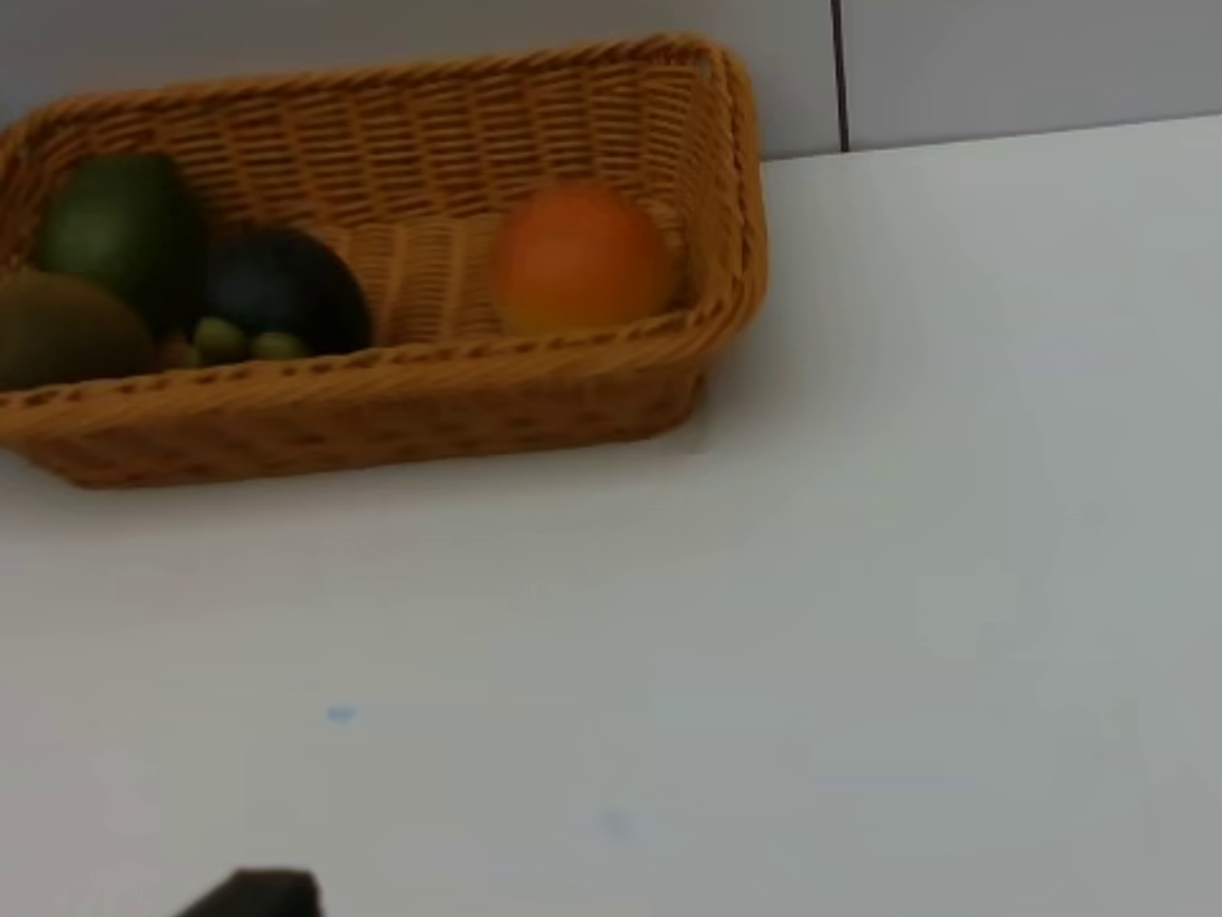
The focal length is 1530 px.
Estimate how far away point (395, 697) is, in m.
0.482
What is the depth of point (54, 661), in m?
0.503
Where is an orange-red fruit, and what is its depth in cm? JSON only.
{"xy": [585, 262], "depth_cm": 54.1}
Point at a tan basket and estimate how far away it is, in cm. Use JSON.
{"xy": [397, 161], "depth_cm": 62.9}
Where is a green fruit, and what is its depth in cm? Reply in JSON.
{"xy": [120, 229], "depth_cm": 56.5}
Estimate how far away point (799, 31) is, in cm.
63.5
